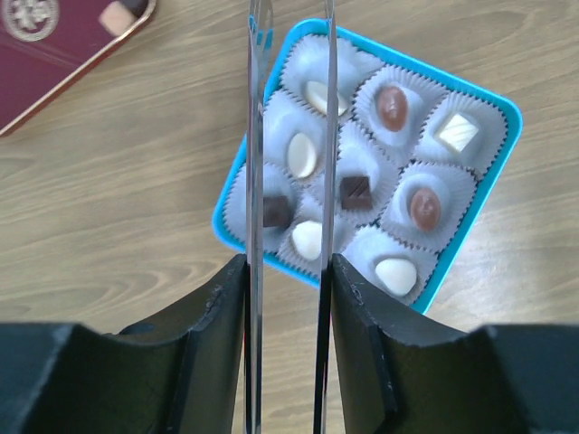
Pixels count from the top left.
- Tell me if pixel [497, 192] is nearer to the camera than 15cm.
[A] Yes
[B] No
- B
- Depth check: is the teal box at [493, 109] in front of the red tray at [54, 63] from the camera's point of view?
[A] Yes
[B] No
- A
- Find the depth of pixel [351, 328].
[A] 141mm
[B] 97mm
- B
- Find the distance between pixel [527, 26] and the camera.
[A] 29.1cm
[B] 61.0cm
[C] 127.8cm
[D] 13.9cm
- A
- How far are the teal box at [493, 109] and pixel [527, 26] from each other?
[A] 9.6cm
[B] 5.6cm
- A
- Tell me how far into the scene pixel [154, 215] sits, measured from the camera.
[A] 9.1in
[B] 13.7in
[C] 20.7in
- B
